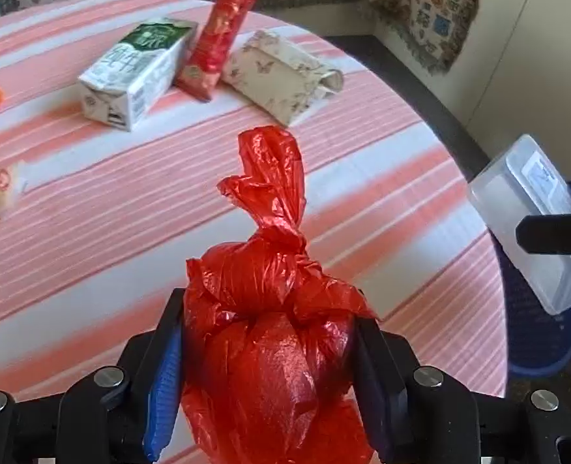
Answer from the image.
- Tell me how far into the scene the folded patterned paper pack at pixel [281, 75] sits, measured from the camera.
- That's 295 mm.
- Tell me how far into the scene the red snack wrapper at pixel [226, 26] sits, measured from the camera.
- That's 287 mm.
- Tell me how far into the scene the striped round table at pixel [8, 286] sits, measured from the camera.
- That's 193 mm.
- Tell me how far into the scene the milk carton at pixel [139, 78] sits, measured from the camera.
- That's 257 mm.
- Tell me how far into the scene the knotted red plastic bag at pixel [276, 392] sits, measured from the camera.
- That's 90 mm.
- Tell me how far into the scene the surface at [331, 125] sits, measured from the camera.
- That's 315 mm.
